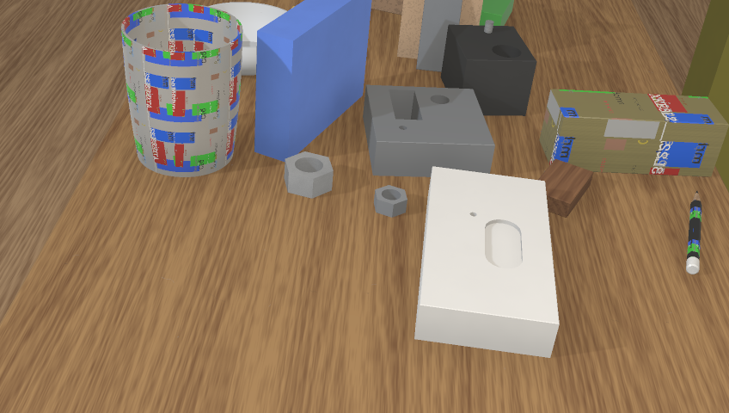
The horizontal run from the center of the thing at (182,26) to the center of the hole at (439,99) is 9.5 inches.
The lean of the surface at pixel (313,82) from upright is 0°.
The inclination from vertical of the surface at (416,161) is 0°.
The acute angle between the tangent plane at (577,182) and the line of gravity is 89°.
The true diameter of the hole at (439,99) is 0.7 inches.
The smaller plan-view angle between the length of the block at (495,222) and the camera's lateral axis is 84°.
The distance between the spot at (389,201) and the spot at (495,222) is 3.7 inches.
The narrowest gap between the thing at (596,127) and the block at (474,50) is 2.0 inches.
